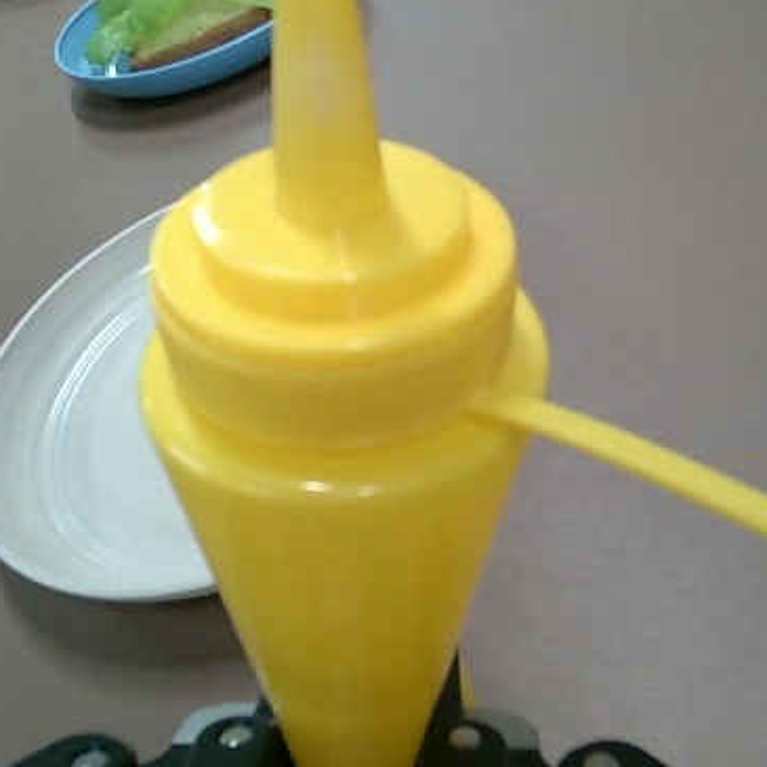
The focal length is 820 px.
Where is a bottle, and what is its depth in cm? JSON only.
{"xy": [343, 305], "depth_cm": 6.3}
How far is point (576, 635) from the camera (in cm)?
21.5
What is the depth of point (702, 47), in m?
0.382
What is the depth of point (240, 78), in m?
0.483
